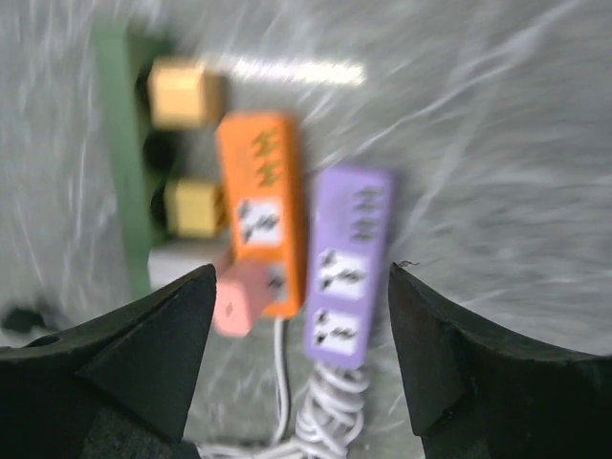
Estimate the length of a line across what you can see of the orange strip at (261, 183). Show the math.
Real size ≈ 15.8 cm
Endpoints: (254, 113), (274, 315)
Size in pixels = √((274 − 254)² + (315 − 113)²) = 203 px
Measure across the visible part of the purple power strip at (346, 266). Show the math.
Real size ≈ 5.3 cm
Endpoints: (309, 261), (380, 271)
Size in pixels = √((380 − 309)² + (271 − 261)²) = 72 px
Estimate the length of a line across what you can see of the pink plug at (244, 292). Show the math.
Real size ≈ 5.6 cm
Endpoints: (240, 336), (248, 260)
Size in pixels = √((248 − 240)² + (336 − 260)²) = 76 px
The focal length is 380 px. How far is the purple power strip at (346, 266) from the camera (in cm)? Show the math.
Distance from the camera = focal length × real size ÷ size in pixels = 380 × 5.3 ÷ 72 = 28.0 cm
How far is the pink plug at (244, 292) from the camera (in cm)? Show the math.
Distance from the camera = focal length × real size ÷ size in pixels = 380 × 5.6 ÷ 76 = 28.0 cm
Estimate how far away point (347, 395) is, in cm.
31.1
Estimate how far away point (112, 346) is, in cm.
7.5
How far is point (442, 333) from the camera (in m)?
0.08
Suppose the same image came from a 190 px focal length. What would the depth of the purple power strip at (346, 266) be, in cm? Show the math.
Distance from the camera = focal length × real size ÷ size in pixels = 190 × 5.3 ÷ 72 = 14.0 cm
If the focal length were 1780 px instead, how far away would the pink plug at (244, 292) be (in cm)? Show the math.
Distance from the camera = focal length × real size ÷ size in pixels = 1780 × 5.6 ÷ 76 = 131.2 cm
